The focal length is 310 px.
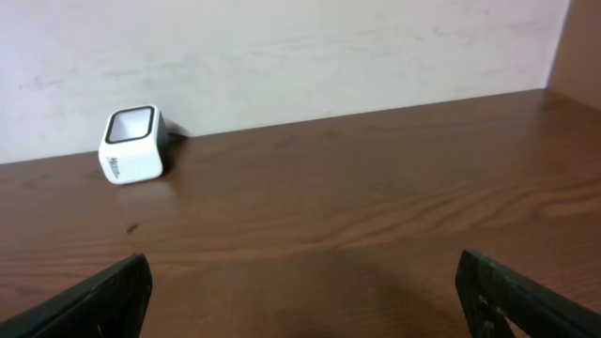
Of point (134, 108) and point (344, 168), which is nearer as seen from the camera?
point (344, 168)

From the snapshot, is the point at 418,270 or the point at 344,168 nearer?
the point at 418,270

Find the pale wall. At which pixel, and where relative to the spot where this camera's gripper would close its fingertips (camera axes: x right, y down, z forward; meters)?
[283, 56], offset (-0.026, -0.234, 0.451)

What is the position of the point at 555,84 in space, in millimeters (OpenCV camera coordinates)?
(505, -162, 591)

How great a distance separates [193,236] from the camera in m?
0.361

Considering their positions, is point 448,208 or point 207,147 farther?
point 207,147

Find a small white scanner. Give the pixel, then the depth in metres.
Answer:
[132, 145], 0.462 metres

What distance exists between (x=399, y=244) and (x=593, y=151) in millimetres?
328

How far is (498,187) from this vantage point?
1.215ft

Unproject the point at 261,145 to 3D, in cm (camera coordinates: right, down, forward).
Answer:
(-6.4, -4.0, 54.4)

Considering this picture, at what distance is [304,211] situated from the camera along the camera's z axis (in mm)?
374

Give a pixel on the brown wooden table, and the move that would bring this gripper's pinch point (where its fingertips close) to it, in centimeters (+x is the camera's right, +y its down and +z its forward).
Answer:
[376, 197], offset (9.8, 0.3, 28.7)

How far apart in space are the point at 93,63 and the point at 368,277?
1.857ft

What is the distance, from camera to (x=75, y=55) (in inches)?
20.48

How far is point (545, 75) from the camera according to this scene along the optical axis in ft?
1.966

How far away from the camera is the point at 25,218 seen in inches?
17.09

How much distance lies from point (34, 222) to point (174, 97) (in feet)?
0.949

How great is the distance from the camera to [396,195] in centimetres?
38.1

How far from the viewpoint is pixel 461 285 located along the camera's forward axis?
0.093 metres

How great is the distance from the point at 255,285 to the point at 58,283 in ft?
0.709
